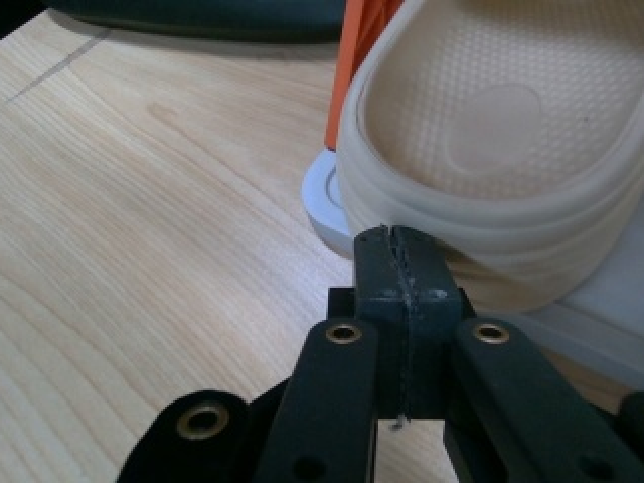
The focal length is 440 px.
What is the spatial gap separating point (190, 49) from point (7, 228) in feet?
0.434

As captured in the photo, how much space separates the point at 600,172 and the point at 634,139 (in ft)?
0.036

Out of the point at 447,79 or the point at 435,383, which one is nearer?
the point at 435,383

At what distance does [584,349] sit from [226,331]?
114 millimetres

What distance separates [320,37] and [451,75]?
0.363 ft

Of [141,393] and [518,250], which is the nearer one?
[518,250]

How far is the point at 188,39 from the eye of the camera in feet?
0.857

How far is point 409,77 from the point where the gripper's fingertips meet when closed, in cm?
5.6

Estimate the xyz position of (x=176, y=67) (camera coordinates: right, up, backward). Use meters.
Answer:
(-0.080, 0.097, -0.249)

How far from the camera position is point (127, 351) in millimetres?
162

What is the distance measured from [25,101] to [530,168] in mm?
279

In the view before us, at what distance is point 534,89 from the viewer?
0.415 feet

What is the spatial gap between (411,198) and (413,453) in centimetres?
7.4

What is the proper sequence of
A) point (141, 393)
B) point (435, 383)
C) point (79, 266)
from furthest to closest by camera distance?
point (79, 266) → point (141, 393) → point (435, 383)

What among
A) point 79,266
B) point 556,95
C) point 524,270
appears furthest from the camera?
point 79,266

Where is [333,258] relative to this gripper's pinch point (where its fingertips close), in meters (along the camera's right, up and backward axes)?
(-0.013, 0.000, -0.050)

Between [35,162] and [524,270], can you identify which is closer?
[524,270]

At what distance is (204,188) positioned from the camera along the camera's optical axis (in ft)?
0.641

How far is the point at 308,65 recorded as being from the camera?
22.4 cm

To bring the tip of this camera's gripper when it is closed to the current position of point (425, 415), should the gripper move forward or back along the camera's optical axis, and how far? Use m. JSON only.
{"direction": "back", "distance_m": 0.034}

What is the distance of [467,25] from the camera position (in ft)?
0.450

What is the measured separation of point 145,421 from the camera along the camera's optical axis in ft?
0.479

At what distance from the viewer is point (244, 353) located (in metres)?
0.150

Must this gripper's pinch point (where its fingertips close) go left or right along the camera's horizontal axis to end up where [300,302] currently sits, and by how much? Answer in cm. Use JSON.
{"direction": "left", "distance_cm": 2.5}

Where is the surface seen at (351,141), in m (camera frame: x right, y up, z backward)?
(0.007, 0.024, -0.106)

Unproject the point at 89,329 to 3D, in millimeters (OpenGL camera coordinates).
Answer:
(-87, -33, -171)

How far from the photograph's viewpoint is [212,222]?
18.4 centimetres
